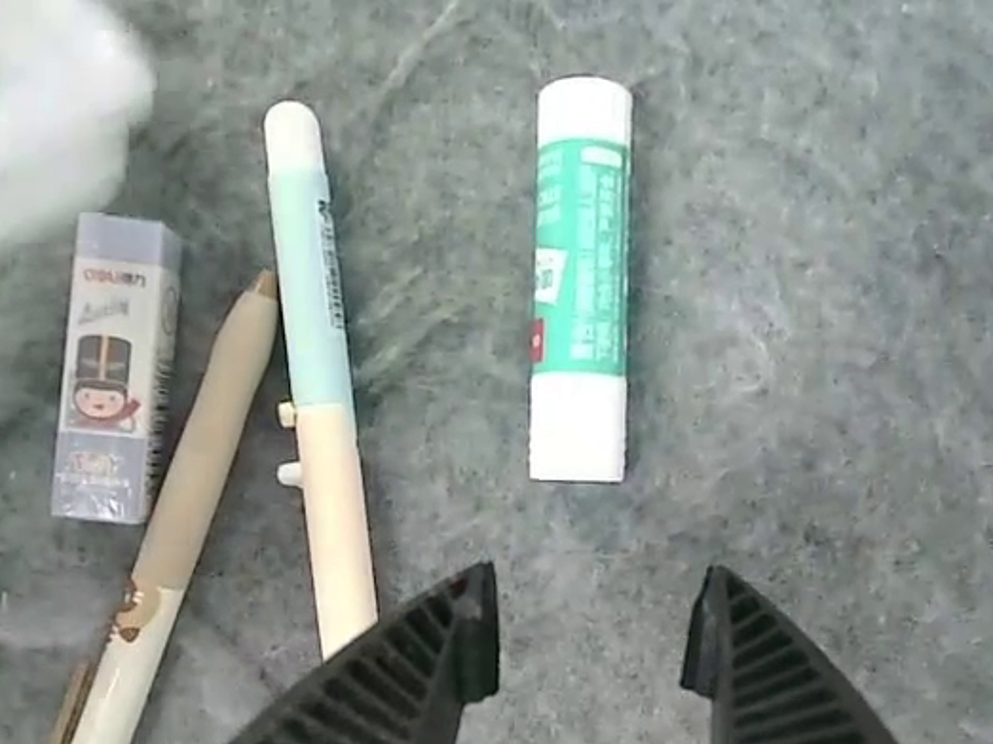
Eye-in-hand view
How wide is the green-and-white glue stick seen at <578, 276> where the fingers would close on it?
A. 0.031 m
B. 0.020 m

B

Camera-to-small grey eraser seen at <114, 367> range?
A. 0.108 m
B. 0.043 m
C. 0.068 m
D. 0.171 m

D

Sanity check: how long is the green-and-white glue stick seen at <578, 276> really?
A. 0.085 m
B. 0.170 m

A

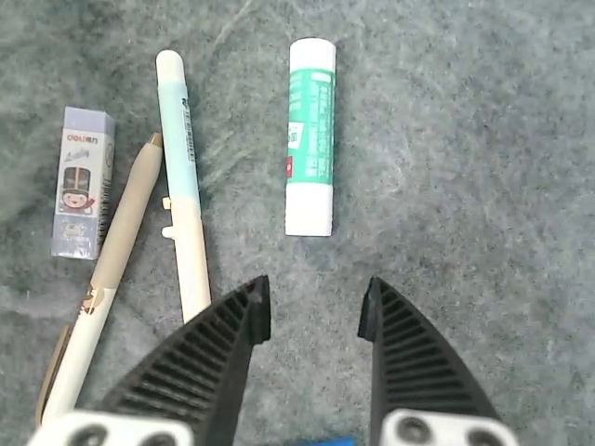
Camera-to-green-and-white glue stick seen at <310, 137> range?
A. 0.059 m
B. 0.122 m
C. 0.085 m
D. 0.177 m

D

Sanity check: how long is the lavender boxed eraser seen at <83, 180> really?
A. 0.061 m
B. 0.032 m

A

